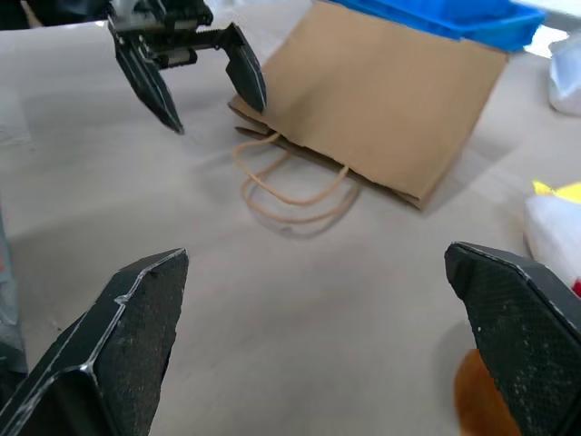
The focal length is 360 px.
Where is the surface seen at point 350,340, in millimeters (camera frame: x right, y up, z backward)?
(37, -69, -203)

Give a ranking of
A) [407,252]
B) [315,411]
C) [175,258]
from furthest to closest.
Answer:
[407,252], [315,411], [175,258]

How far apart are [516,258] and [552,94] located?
1.540 feet

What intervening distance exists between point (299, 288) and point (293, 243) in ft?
0.120

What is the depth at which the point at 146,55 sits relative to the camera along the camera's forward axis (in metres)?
0.241

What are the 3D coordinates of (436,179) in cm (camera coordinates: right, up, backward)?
(12.0, 3.1, -28.4)

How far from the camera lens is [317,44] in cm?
34.5

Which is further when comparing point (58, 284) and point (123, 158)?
point (123, 158)

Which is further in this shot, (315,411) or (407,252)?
(407,252)

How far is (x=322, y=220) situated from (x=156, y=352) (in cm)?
20.0

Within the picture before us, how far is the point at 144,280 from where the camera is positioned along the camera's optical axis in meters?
0.074

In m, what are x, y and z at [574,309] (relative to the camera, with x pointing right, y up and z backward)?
(0.051, -0.016, -0.063)

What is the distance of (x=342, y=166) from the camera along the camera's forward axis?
311 millimetres

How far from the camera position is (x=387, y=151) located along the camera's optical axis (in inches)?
11.63

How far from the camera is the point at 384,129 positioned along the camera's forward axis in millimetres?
301

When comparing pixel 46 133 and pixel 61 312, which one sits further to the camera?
pixel 46 133

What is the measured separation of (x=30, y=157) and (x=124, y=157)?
83 millimetres

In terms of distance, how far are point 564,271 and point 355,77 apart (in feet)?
0.724

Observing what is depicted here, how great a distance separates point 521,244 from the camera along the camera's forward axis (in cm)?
25.7

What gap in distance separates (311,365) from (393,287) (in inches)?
2.96

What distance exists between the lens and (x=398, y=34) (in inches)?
13.00

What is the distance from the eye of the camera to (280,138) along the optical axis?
0.338 meters

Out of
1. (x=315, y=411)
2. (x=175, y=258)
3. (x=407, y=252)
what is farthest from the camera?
(x=407, y=252)
